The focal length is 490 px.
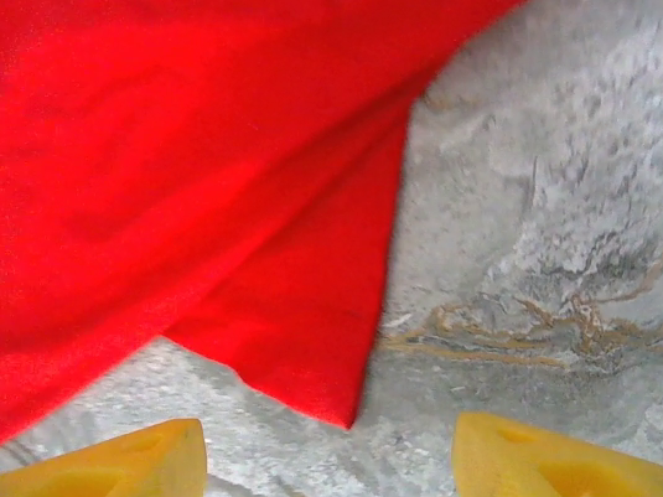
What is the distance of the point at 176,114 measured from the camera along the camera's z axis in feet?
0.576

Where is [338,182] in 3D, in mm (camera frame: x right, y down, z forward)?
(2, -20, 150)

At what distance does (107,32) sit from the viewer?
0.603 ft

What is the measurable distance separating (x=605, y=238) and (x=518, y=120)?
0.038 meters

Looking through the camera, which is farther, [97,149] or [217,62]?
[97,149]

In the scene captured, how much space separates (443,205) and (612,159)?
0.143 ft

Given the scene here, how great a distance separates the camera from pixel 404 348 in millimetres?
148

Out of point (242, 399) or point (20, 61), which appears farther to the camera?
point (20, 61)

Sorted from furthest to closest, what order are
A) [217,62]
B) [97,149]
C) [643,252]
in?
1. [97,149]
2. [217,62]
3. [643,252]

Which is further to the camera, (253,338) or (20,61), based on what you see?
(20,61)

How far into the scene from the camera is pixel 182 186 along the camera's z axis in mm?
177

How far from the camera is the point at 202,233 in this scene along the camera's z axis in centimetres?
17.2

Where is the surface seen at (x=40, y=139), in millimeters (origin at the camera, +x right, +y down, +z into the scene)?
(-127, -48, 208)

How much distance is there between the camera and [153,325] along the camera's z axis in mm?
186

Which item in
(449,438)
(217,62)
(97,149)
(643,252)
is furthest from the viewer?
(97,149)

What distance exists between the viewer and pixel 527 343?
0.435 ft

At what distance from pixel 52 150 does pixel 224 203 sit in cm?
9.5

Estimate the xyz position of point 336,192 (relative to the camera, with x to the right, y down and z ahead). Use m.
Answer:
(0.001, -0.017, 0.151)

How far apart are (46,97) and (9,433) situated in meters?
0.163

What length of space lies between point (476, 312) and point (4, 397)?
230 millimetres

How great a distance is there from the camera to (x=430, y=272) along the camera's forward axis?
5.61 inches

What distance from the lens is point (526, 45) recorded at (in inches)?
5.00

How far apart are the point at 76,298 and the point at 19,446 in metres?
0.098
